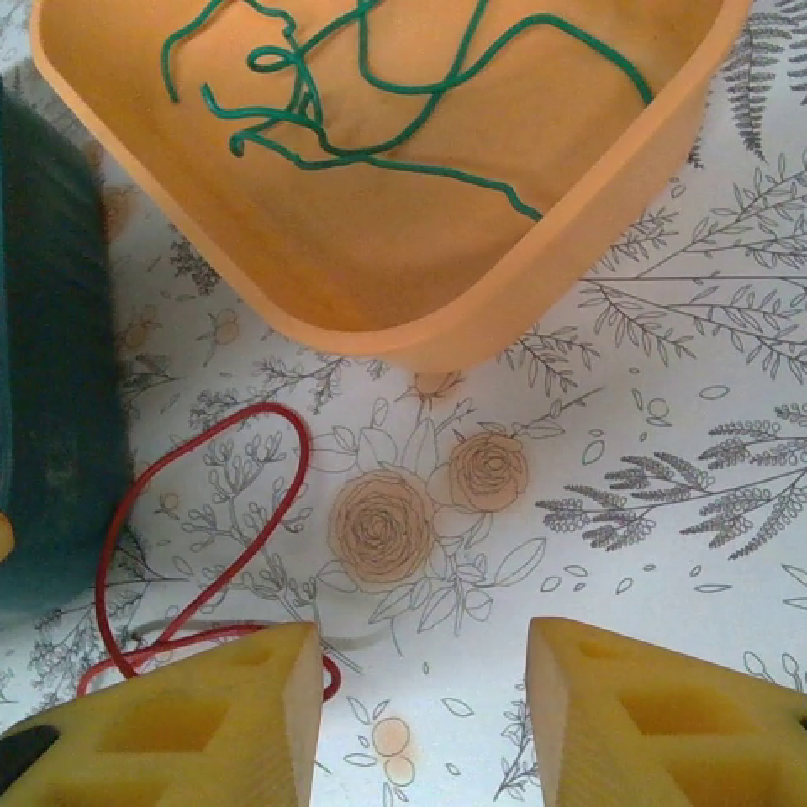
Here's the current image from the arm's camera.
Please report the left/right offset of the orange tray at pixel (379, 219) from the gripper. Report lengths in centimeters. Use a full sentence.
Measured left/right from the fingertips, the orange tray at pixel (379, 219) sits 1.4 centimeters to the left.
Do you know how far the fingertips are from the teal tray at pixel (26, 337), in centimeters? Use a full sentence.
The straight-line distance between the gripper tips and the teal tray at pixel (26, 337) is 20.0 centimeters.
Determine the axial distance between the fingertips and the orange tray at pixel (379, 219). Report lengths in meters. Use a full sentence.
For the fingertips to be even with the orange tray at pixel (379, 219), the arm must advance 0.183 meters.
